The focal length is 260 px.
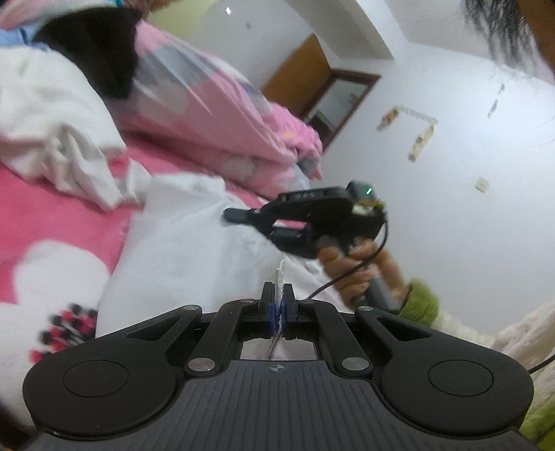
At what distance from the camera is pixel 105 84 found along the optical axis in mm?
395

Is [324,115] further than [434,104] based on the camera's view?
Yes

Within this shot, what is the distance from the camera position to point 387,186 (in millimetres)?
1832

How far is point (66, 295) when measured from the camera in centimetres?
14.5

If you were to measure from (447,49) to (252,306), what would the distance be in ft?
9.82

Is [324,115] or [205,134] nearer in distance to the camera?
[205,134]

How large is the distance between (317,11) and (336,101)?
1.17 m

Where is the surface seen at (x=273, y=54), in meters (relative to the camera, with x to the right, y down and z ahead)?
(-0.062, -1.888, 2.331)

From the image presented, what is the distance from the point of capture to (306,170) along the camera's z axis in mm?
1293

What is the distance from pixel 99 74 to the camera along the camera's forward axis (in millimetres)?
371

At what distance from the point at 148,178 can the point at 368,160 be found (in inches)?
77.10

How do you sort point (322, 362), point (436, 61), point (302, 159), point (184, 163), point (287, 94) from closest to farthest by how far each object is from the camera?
1. point (322, 362)
2. point (184, 163)
3. point (302, 159)
4. point (436, 61)
5. point (287, 94)

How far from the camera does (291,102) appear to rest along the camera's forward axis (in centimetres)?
265.1

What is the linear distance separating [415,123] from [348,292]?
2.05 metres

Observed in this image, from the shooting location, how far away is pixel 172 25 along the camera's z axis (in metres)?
1.52

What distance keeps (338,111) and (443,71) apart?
4.353 ft

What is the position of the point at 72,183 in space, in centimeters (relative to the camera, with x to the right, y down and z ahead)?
(-25.4, -5.8, 24.1)

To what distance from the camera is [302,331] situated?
9.5cm

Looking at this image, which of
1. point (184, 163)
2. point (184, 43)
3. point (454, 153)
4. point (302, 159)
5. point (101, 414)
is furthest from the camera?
point (454, 153)

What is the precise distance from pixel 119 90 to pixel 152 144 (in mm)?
236

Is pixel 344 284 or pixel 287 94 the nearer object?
pixel 344 284

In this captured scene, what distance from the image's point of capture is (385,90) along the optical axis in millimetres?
2085

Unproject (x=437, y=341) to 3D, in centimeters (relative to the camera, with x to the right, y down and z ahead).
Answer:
(4.8, 3.4, 6.2)
